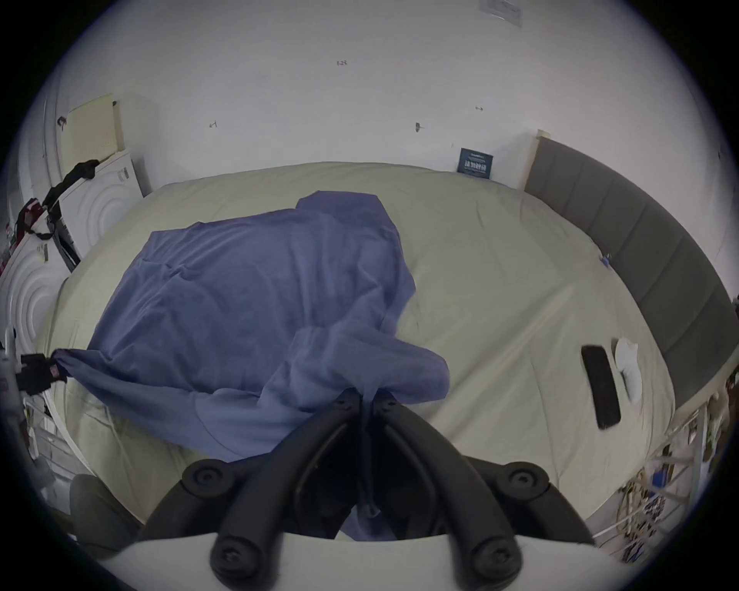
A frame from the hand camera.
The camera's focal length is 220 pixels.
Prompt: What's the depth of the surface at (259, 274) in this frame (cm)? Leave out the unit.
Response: 30.4

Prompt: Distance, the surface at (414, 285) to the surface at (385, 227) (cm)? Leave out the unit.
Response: 13.8

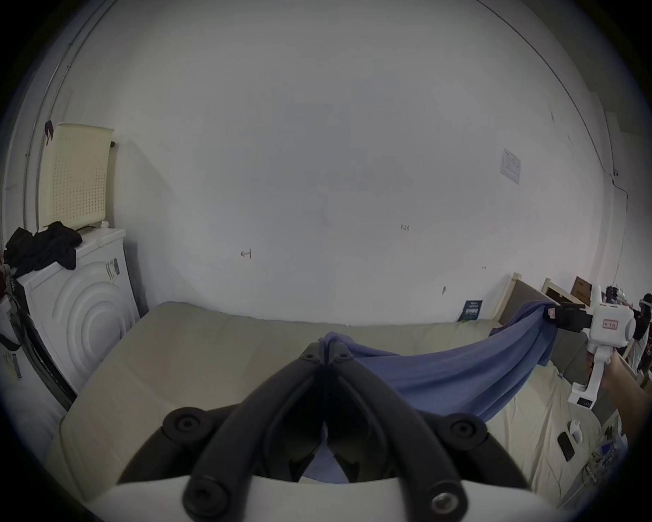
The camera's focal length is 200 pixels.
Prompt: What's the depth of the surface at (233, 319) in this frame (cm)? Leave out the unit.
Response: 76.1

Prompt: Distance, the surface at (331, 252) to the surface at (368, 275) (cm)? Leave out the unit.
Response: 19.9

